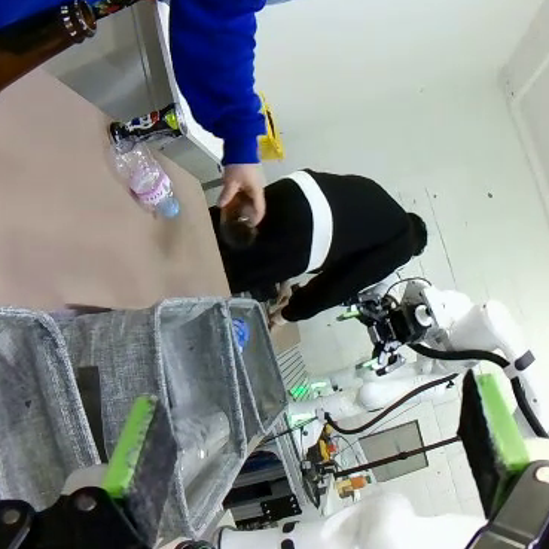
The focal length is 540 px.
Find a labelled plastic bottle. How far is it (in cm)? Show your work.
Position in the image: (148, 182)
Opposite edges: (130, 191), (164, 170)
Size in the image = sqrt((164 - 130)^2 + (191 - 170)^2) = 40 px
Physical size ≈ 6.1 cm
Depth = focal length * physical size / size in the image = 540 * 6.1 / 40 = 82.3 cm
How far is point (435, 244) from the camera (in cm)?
364.2
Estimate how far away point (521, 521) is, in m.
0.08
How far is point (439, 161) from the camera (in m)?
3.66
